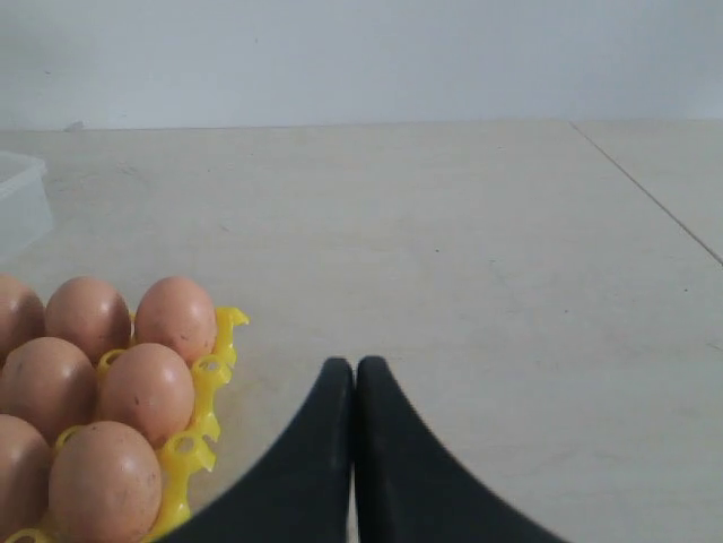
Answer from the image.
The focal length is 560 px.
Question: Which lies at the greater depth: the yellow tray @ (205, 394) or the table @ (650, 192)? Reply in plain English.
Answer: Of the yellow tray @ (205, 394) and the table @ (650, 192), the one with the larger depth is the table.

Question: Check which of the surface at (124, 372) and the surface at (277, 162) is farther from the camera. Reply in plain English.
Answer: Measured from the camera, the farther of the surface at (124, 372) and the surface at (277, 162) is the surface at (277, 162).

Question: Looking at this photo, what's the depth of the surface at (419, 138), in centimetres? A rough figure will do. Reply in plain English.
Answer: The camera sees the surface at (419, 138) at a depth of 64 centimeters.

